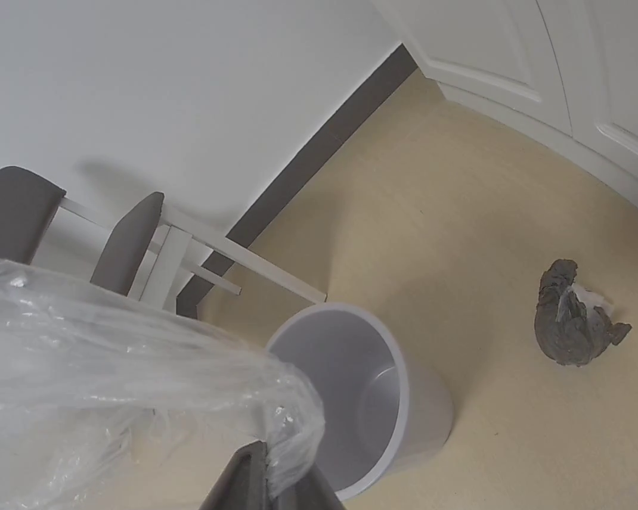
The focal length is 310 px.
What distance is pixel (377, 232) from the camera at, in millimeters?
705 mm
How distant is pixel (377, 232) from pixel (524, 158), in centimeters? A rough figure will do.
34 cm
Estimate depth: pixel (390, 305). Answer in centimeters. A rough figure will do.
60 cm
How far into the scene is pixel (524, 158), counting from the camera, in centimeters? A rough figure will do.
54 cm
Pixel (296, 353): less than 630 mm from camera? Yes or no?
yes
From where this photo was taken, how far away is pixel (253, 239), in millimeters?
1048 mm
